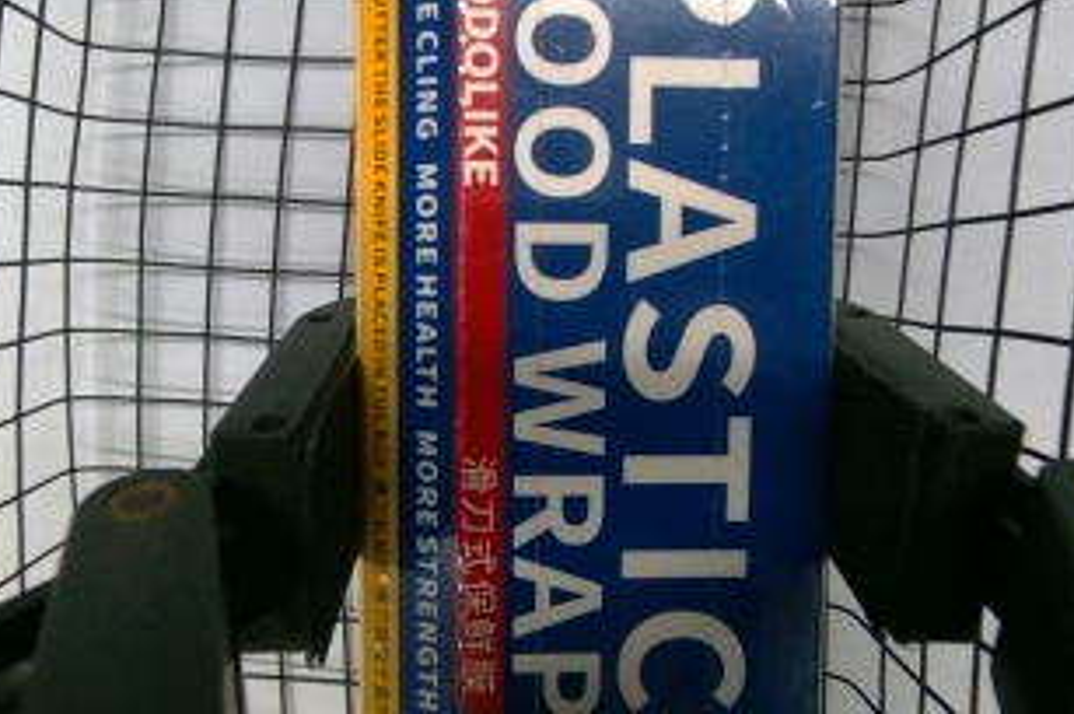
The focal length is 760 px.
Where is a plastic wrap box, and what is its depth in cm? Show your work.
Pixel: (617, 278)
Endpoints: (362, 294), (830, 294)
Apparent size = 830 - 362 = 468 px
Physical size ~ 4.3 cm
Depth = focal length * physical size / apparent size = 760 * 4.3 / 468 = 7.0 cm
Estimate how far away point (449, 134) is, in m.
0.069
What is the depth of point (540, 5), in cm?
6.8
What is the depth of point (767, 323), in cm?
7.0
